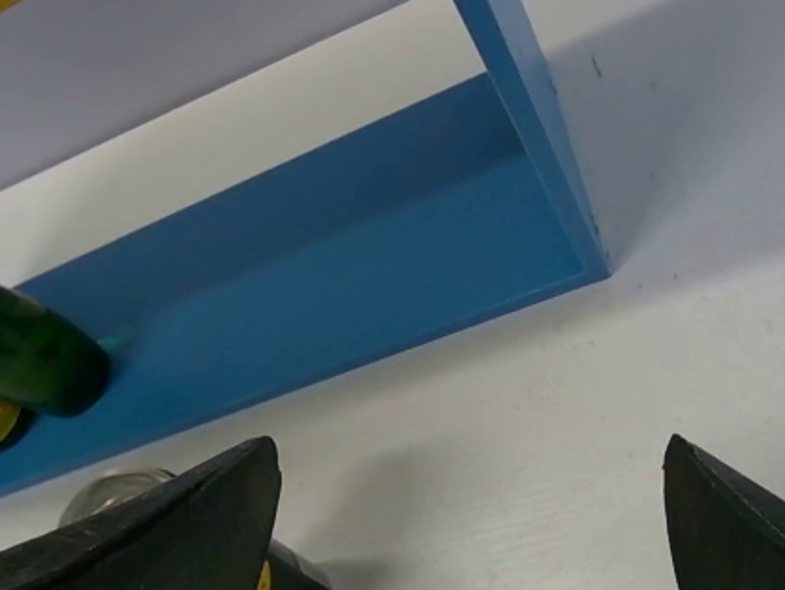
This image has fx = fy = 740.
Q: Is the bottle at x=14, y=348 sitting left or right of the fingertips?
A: From what I can see, left.
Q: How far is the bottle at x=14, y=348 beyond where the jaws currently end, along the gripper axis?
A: Estimated 0.227 meters.
